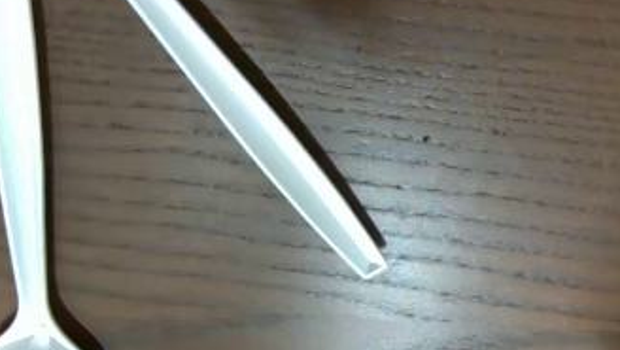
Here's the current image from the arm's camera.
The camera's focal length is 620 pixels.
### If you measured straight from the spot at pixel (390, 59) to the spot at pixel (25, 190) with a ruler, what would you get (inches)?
3.7 in.

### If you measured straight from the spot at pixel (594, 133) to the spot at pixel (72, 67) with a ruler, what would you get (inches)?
4.8 in.

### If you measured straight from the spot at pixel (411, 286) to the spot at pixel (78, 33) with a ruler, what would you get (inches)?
4.1 in.

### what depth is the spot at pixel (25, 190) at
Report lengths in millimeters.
157 mm.

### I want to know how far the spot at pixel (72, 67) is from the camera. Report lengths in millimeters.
142 mm.

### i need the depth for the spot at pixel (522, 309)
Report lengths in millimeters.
170 mm.

